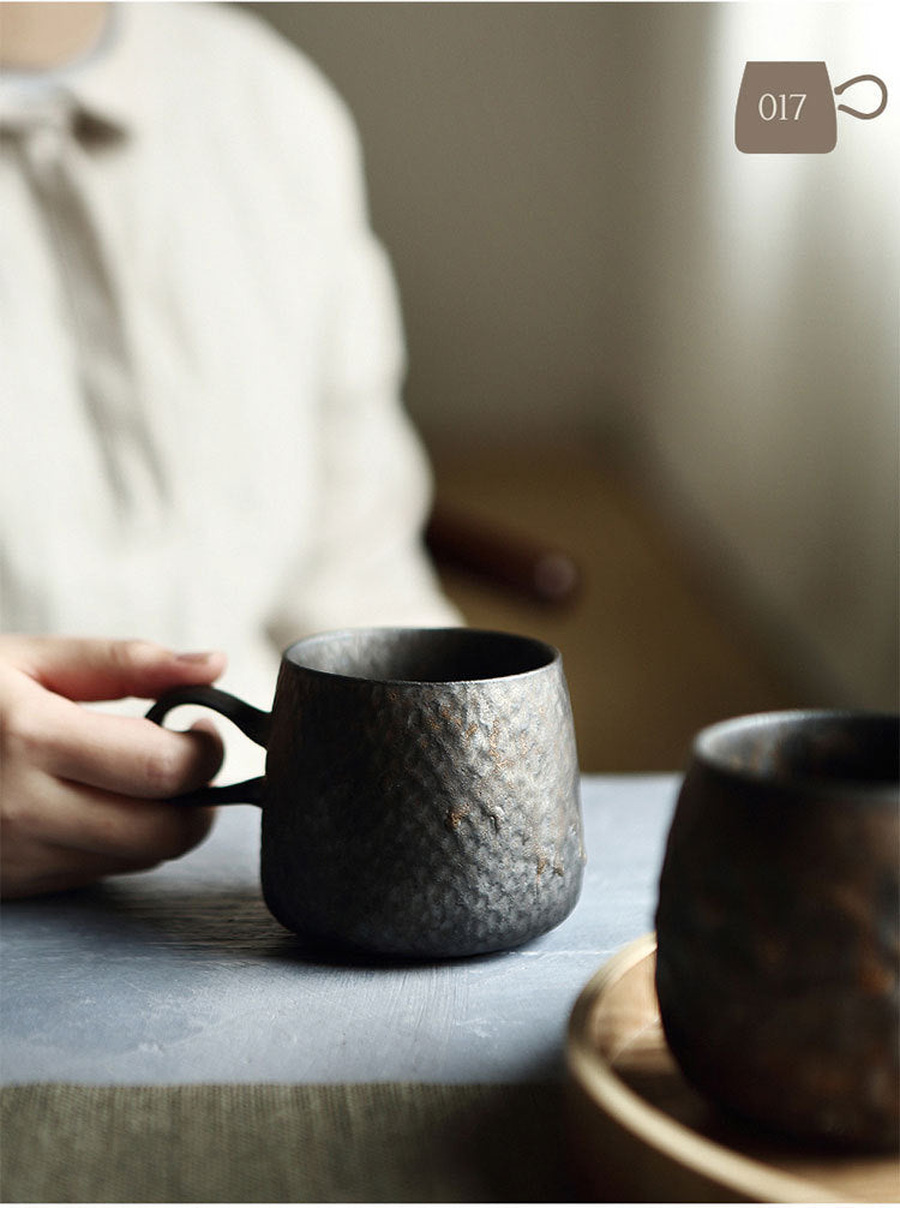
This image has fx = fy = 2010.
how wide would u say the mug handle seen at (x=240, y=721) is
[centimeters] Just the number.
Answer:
3.6
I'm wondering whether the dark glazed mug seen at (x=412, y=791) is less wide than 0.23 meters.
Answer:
Yes.
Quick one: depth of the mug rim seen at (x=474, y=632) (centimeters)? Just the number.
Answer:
59.2
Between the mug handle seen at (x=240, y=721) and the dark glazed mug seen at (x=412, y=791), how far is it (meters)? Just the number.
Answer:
0.070
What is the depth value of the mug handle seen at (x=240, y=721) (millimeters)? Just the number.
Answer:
568
